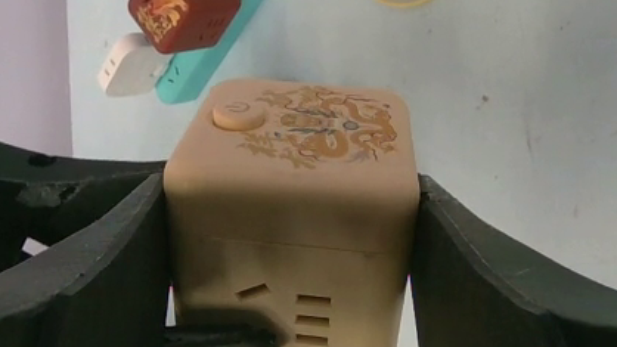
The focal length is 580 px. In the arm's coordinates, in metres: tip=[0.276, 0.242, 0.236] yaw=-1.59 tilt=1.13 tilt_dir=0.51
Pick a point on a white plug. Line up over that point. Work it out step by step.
White plug: pixel (133, 65)
Spot straight below the gripper: (605, 158)
Gap right in the image ≈ -0.335 m
Gap up in the image ≈ 0.070 m
Image right, in the arm's axes = (cos(yaw), sin(yaw)) = (cos(-1.59), sin(-1.59)) = (-0.019, -1.000)
Image up, in the arm's axes = (-sin(yaw), cos(yaw)) = (1.000, -0.019)
Move = gap right × image right + gap up × image up = -0.335 × (-0.019, -1.000) + 0.070 × (1.000, -0.019) = (0.076, 0.334) m
New position = tip + move = (0.276, 0.242) + (0.076, 0.334) = (0.352, 0.576) m
Distance to move = √(0.076² + 0.334²) = 0.343 m
Lined up before the move (within 0.02 m)? 0.343 ≥ 0.02, so no
